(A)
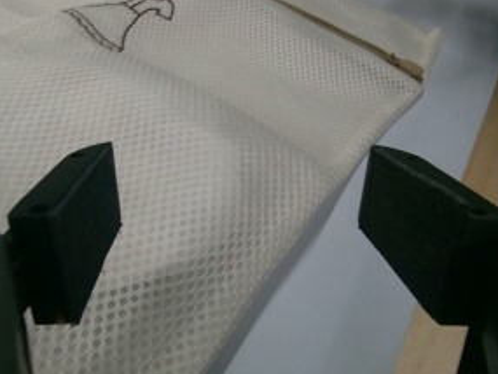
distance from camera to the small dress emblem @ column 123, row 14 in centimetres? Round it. approx. 26 cm
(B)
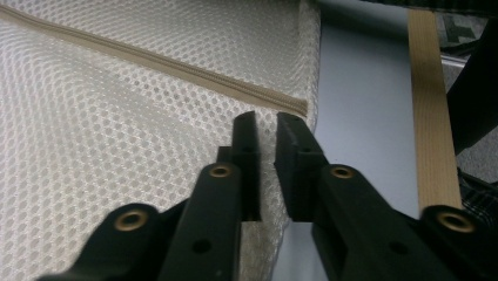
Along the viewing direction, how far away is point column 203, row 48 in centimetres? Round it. approx. 14 cm
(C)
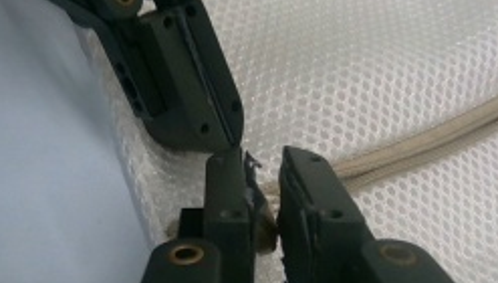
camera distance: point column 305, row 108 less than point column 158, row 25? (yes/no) no
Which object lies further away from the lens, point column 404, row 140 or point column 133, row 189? point column 404, row 140
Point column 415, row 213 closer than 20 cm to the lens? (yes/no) yes
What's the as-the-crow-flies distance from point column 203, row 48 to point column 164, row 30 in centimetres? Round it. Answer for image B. approx. 3 cm
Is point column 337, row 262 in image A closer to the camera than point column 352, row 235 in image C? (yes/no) no
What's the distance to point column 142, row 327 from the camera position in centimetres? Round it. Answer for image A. approx. 14 cm
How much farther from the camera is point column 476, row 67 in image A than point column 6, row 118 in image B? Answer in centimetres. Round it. 22 cm
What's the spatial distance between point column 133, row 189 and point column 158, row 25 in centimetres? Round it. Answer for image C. approx. 4 cm
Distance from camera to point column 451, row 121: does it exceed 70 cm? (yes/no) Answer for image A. no
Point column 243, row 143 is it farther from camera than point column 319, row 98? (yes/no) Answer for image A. no
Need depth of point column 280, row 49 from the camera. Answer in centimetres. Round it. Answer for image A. approx. 28 cm
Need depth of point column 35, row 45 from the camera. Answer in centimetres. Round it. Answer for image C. approx. 13 cm
